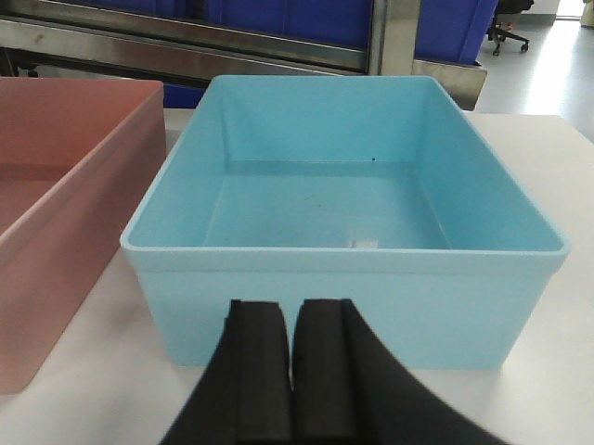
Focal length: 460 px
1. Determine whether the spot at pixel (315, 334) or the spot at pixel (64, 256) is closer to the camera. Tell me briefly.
The spot at pixel (315, 334) is closest.
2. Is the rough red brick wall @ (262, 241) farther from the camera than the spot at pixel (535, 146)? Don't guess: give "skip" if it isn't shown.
skip
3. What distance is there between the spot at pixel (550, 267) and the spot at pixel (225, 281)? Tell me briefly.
They're about 17.4 centimeters apart.
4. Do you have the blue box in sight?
yep
